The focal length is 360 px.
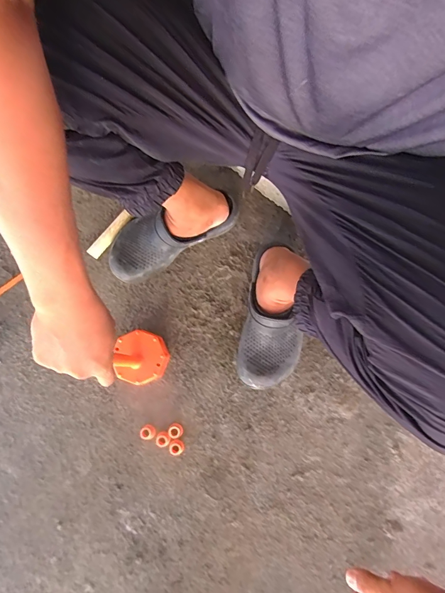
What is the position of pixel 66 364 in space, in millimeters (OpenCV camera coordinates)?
(-167, 73, 384)

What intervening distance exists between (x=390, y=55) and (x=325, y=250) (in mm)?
192

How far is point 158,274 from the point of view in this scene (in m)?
0.757

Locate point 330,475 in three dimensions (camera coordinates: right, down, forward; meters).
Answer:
(0.207, 0.342, 0.686)

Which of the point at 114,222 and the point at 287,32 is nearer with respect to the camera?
the point at 287,32

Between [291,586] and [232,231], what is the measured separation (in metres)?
0.688

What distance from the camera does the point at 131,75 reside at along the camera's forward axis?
0.383m

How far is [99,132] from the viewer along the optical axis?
0.404 metres

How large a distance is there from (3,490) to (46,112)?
0.709m

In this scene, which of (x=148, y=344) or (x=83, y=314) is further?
(x=148, y=344)

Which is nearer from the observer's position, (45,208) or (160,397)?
(45,208)

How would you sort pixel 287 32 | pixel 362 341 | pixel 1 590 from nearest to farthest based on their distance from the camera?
pixel 287 32 → pixel 362 341 → pixel 1 590

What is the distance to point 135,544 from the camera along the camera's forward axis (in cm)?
66.2

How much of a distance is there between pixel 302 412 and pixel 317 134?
524 mm

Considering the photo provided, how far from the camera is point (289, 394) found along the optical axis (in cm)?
71.5

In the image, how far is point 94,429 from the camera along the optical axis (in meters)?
0.699

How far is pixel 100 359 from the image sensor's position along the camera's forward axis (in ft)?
1.294

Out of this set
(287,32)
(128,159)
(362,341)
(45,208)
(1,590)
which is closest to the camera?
(287,32)

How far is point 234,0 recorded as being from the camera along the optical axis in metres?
0.260

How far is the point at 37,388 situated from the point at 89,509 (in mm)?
250

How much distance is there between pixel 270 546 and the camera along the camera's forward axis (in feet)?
2.176

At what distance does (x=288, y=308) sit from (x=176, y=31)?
1.486 feet

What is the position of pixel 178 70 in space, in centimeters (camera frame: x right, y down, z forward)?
(-4.9, -25.6, 40.6)
